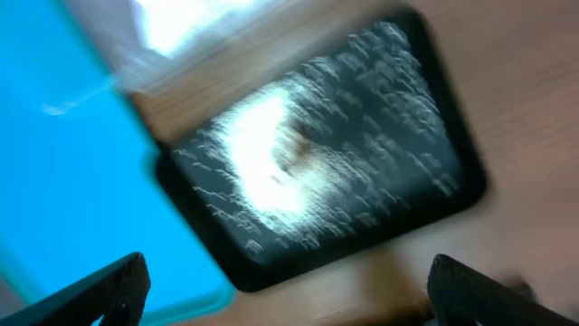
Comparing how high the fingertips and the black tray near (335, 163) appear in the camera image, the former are lower.
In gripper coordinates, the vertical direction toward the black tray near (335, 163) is down.
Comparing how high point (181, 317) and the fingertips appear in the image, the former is lower.
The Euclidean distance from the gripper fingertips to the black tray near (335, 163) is 8 inches.
